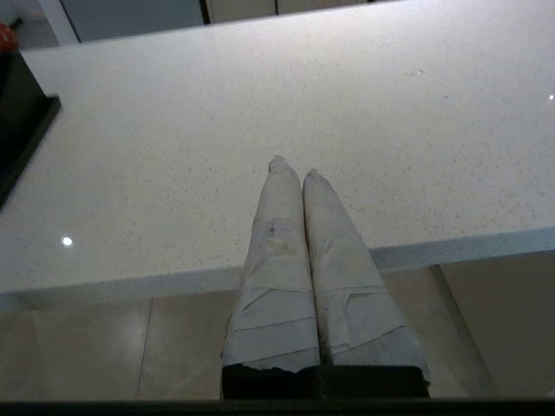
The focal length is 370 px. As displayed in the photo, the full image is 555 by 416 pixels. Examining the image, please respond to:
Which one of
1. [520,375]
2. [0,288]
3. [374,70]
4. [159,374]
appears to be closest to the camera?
[0,288]

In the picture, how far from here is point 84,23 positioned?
5.822 ft

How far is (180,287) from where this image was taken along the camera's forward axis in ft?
1.138

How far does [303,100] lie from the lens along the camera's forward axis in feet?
1.696

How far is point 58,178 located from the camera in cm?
44.8

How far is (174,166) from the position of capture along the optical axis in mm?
444

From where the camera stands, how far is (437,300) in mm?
1259

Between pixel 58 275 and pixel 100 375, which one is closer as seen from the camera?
pixel 58 275

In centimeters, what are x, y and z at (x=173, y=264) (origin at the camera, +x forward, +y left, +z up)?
(34.3, 9.7, -5.2)

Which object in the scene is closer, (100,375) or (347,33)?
(347,33)

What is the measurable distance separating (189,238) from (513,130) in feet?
1.262

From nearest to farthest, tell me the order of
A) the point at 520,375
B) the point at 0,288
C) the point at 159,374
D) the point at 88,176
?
the point at 0,288
the point at 88,176
the point at 520,375
the point at 159,374

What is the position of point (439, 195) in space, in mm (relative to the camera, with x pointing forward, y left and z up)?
(374, -161, 13)

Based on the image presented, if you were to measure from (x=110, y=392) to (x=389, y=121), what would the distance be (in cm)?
116.0

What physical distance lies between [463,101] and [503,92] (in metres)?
0.056

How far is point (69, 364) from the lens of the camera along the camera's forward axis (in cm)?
120.0

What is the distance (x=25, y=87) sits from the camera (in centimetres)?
51.9

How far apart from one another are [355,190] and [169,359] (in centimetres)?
103.4

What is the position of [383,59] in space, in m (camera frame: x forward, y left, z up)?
(0.575, -0.163, 0.229)

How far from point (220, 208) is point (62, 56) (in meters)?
0.562

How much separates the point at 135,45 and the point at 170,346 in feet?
3.023

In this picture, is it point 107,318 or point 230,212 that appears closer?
point 230,212

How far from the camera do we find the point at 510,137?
1.389 ft
